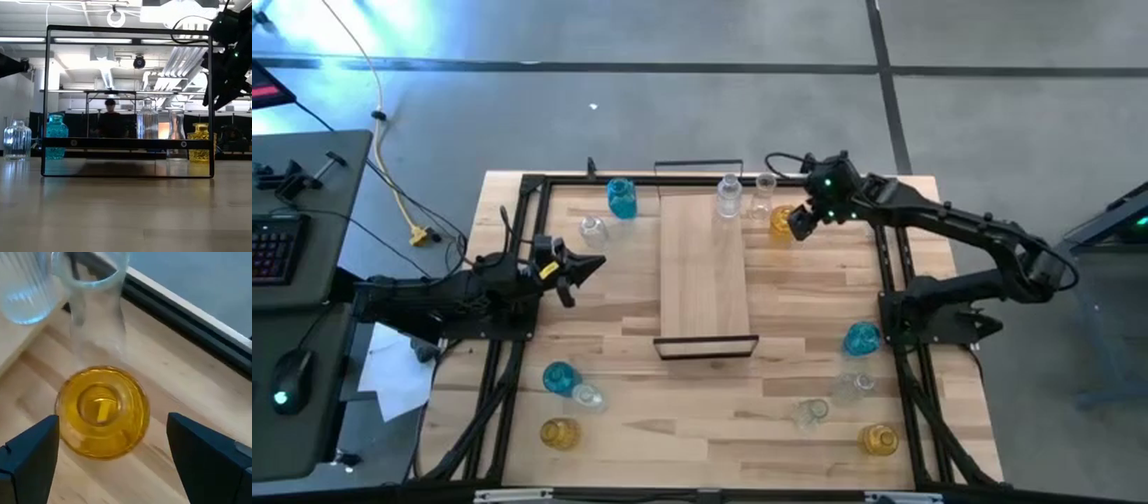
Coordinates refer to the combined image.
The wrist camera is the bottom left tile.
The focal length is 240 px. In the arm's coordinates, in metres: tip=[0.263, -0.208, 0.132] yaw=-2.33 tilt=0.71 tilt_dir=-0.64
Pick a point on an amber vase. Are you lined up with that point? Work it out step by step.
Amber vase: pixel (102, 411)
Where the gripper would land, going straight down: (115, 437)
Error right in the picture ~ -0.008 m
Error up in the picture ~ 0.016 m
Picture right, in the arm's axes = (cos(yaw), sin(yaw)) = (cos(-2.33), sin(-2.33)) = (-0.688, -0.725)
Picture up, in the arm's axes = (-sin(yaw), cos(yaw)) = (0.725, -0.688)
Move = error right * picture right + error up * picture up = -0.008 * (-0.688, -0.725) + 0.016 * (0.725, -0.688) = (0.017, -0.005) m
Target = tip + move = (0.263, -0.208) + (0.017, -0.005) = (0.280, -0.213) m
Distance to move = sqrt(0.017**2 + (-0.005)**2) = 0.018 m
Lined up (within 0.02 m)? 0.018 < 0.02, so yes
